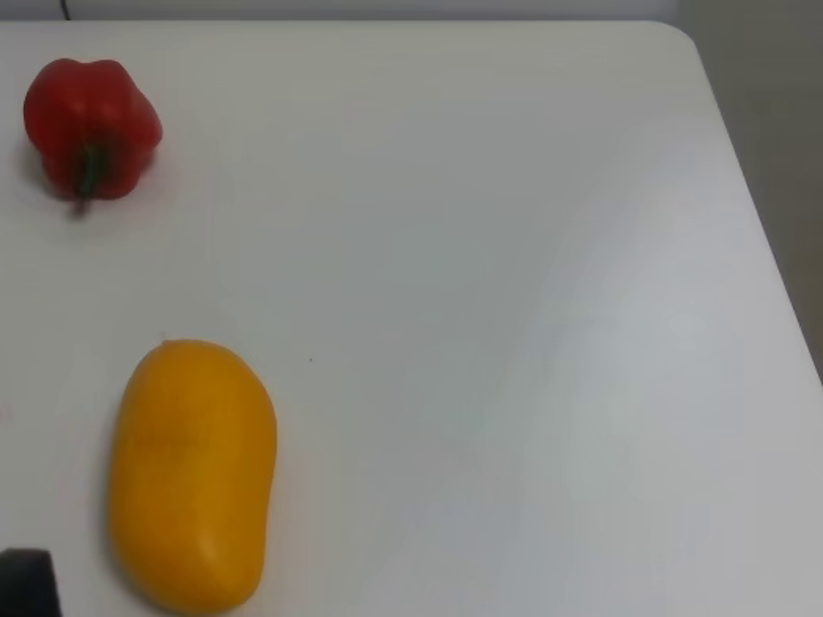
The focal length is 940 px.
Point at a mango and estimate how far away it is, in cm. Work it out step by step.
Pixel: (191, 477)
Edges: (174, 611), (207, 343)
Size in the image = sqrt((207 - 174)**2 + (611 - 343)**2) = 270 px
Physical size ~ 11.4 cm
Distance from the camera = focal length * physical size / size in the image = 940 * 11.4 / 270 = 39.7 cm
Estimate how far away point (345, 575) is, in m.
0.397
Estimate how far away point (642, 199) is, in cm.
54.3
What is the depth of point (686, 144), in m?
0.573
